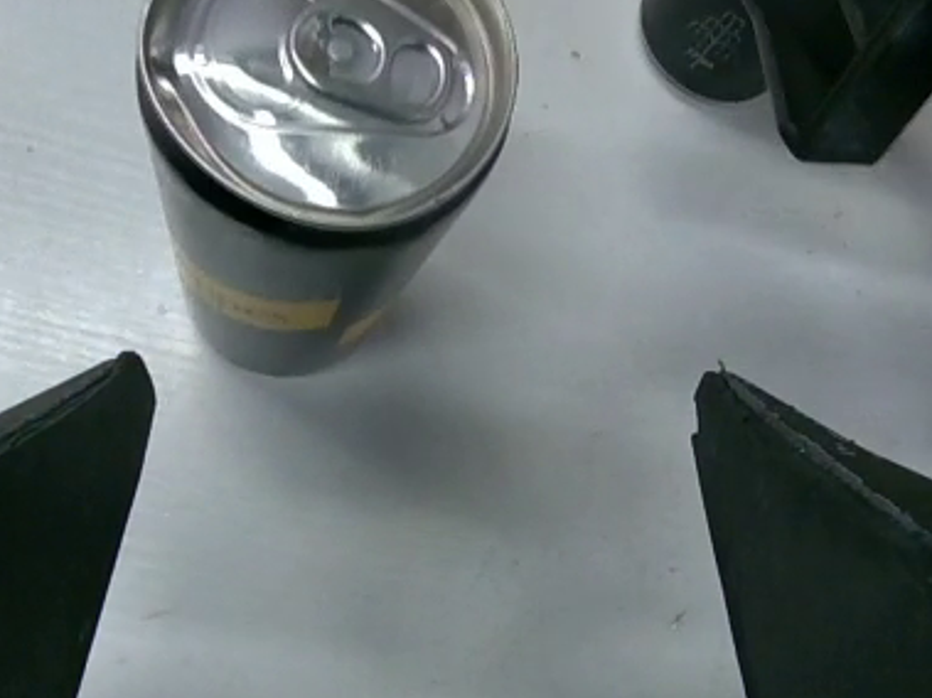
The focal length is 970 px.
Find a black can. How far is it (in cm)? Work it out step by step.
Pixel: (325, 151)
Edges: (153, 165), (515, 84)
Size in the image = sqrt((515 - 153)^2 + (165 - 84)^2) = 371 px
Physical size ≈ 5.5 cm
Distance from the camera = focal length * physical size / size in the image = 970 * 5.5 / 371 = 14.4 cm
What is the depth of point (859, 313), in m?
0.318
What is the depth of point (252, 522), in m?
0.259
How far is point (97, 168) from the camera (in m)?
0.276
